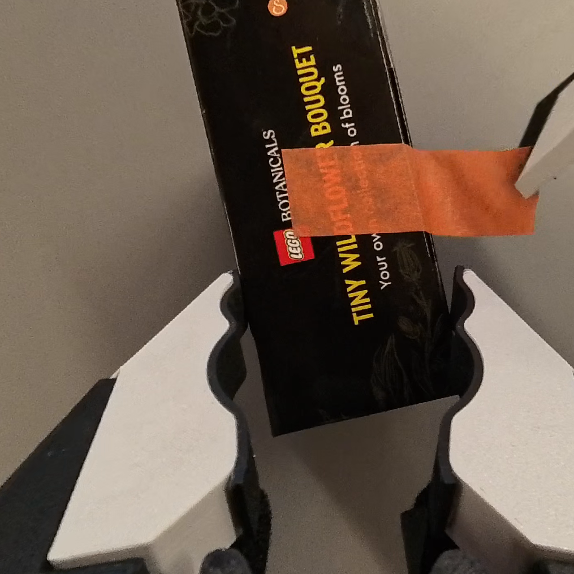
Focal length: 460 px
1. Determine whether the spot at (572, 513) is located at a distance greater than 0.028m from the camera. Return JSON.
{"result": true}
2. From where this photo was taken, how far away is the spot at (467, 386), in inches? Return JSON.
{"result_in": 3.8}
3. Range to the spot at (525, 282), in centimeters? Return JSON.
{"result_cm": 22.9}
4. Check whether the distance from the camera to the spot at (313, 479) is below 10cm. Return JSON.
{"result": false}
